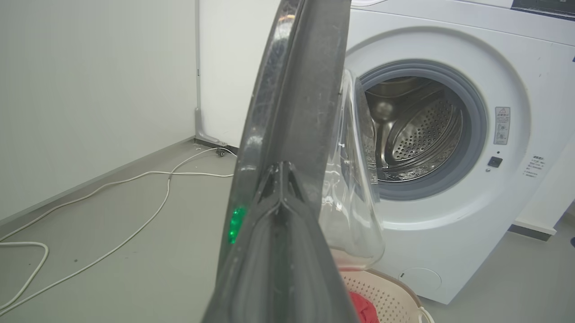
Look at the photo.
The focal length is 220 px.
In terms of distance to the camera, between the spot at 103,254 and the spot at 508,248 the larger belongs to the spot at 508,248.
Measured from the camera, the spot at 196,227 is 83.9cm away.
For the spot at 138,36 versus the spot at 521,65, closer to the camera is the spot at 521,65.
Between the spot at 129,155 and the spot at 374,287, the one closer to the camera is the spot at 374,287.
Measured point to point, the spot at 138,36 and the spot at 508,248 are 184.7cm apart.
